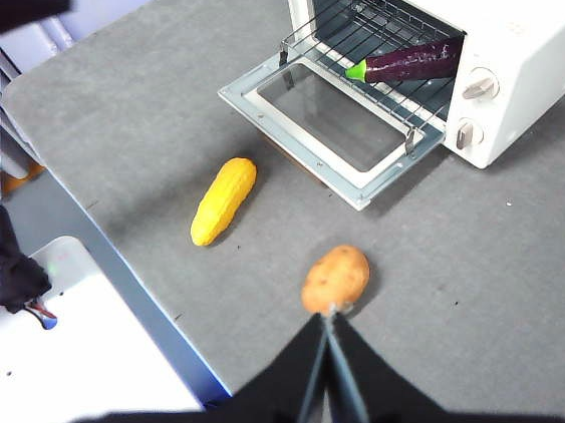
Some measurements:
Input: How long do you think the potato is in centimetres? Round it. Digits only.
Output: 9
Input: Would you mind estimating how wide the potato is in centimetres? Round it. Digits only.
Output: 6
Input: Not the pixel distance, the real one: how far is the eggplant at column 434, row 59 from the potato at column 337, row 278 in centimetres? Round it. Digits only.
Output: 29
